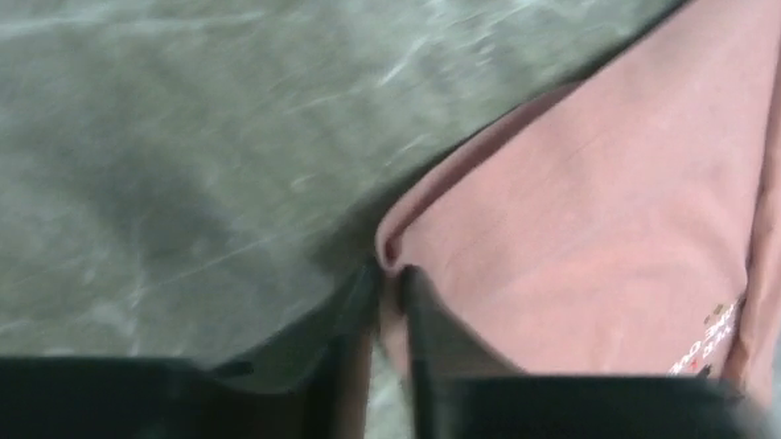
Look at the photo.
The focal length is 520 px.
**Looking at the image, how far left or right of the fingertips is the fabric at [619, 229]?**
Right 112mm

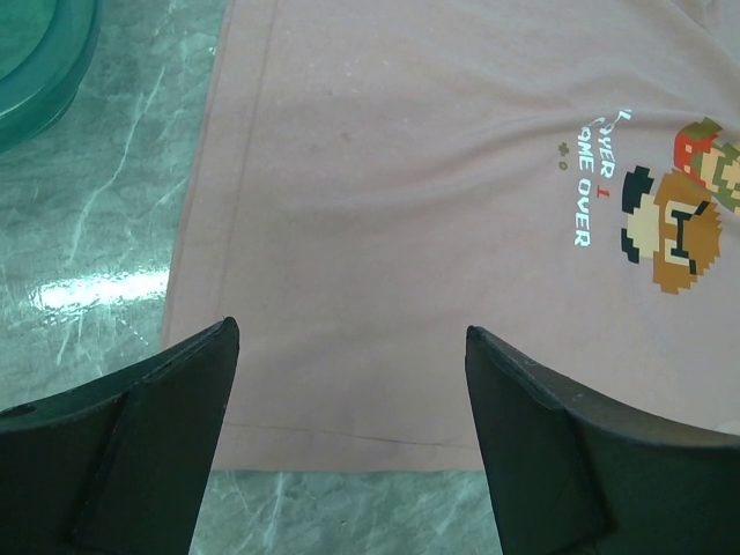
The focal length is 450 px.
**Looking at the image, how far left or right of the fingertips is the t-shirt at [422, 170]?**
Right 42mm

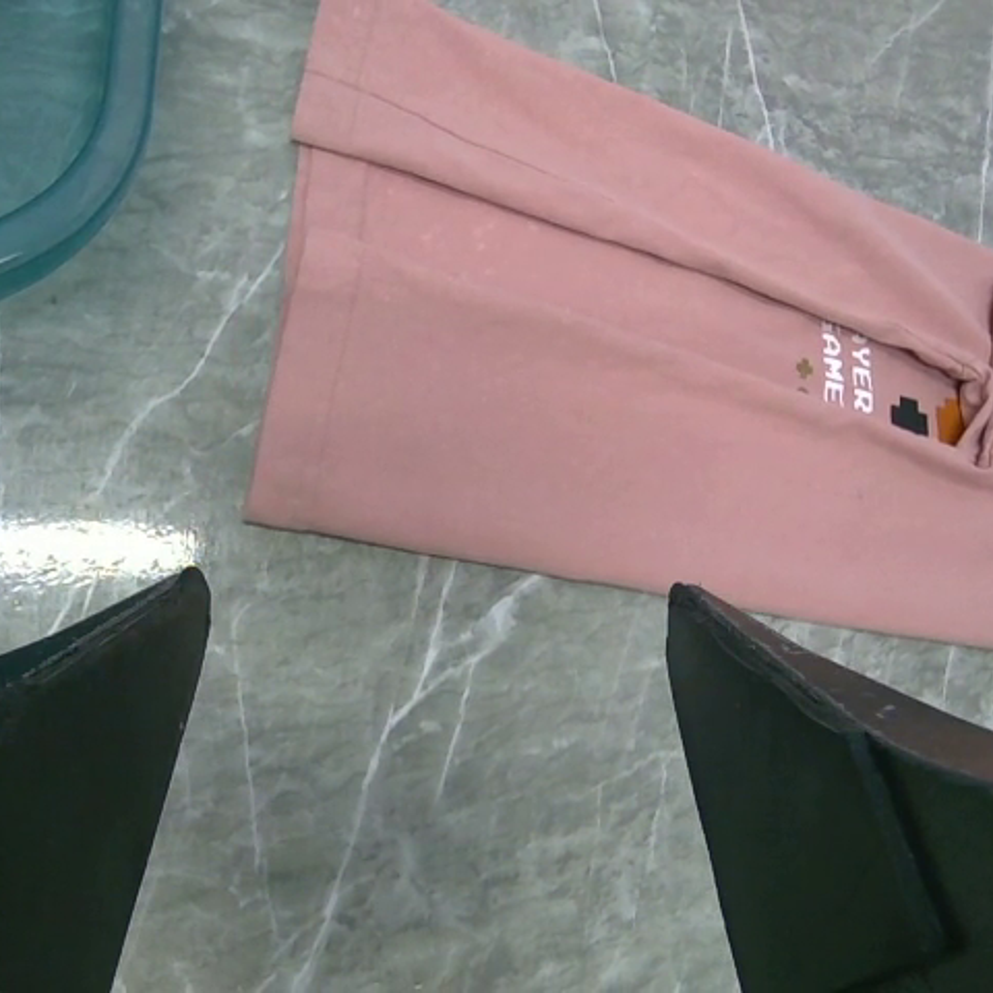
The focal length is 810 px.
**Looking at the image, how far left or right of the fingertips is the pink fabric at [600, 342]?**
Right 67mm

